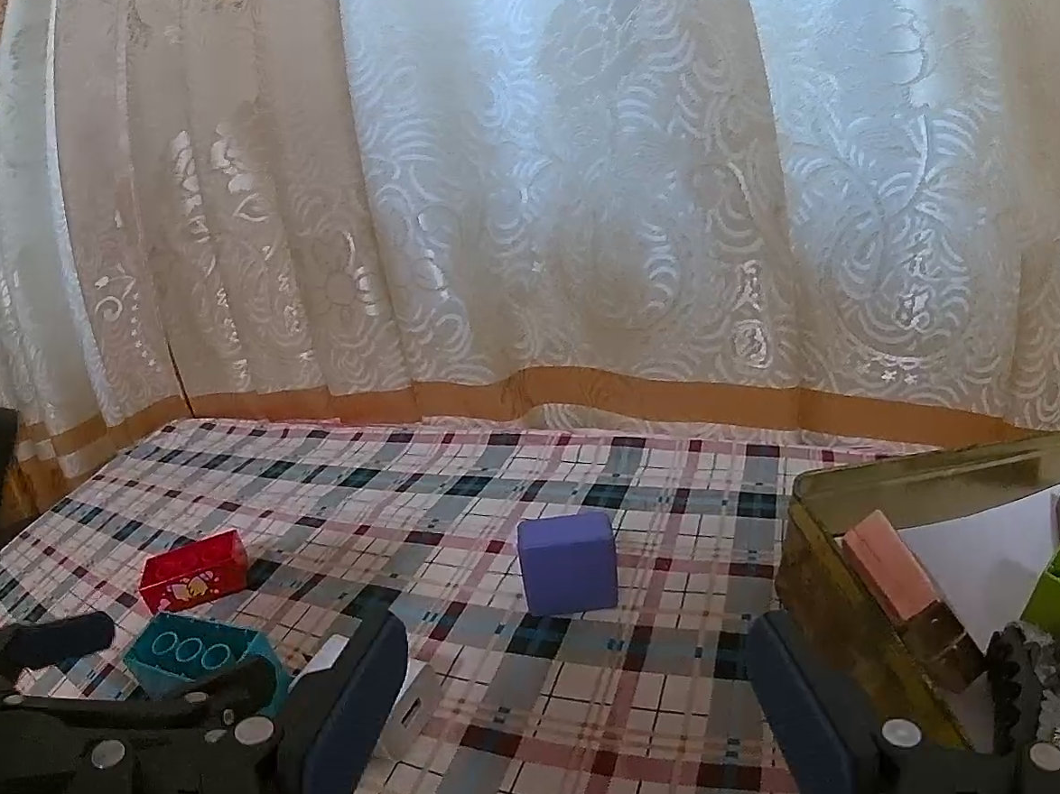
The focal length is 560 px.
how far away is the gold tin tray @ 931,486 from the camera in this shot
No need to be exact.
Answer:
9 inches
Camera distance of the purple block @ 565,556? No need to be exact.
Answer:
9 inches
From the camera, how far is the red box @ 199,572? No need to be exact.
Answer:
9 inches
